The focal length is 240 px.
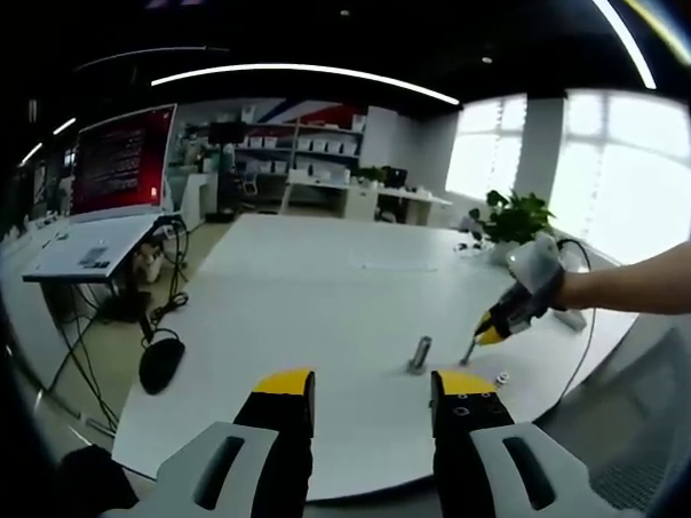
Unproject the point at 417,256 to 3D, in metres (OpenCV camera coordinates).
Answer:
(0.269, -0.009, 0.888)

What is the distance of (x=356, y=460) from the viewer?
8.38 inches

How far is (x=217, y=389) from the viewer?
0.917ft

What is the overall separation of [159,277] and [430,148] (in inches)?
215.59

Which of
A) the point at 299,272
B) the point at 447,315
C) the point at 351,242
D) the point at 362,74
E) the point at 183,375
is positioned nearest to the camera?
the point at 183,375

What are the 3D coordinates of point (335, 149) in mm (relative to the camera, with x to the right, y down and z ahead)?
(-260, -2501, 5147)

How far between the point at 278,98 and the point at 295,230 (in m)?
5.420

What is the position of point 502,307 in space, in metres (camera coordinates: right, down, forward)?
(0.254, 0.078, 0.329)

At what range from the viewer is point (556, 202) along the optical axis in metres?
1.869

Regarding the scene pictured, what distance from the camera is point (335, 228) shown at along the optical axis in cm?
110.9

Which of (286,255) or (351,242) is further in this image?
(351,242)

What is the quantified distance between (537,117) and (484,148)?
3.951ft

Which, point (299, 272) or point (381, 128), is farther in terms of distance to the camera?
point (381, 128)

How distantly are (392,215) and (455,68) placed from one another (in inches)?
115.33

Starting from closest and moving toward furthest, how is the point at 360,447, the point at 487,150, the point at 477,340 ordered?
the point at 360,447 < the point at 477,340 < the point at 487,150

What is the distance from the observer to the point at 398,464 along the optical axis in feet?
0.678

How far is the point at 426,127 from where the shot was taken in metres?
4.993

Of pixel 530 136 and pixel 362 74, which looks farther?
pixel 362 74

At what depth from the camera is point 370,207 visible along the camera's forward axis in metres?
3.125

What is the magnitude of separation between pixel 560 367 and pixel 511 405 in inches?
8.43

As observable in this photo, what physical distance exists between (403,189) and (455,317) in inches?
140.28

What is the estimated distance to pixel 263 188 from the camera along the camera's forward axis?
497.9cm

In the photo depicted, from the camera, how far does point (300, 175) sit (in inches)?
115.42
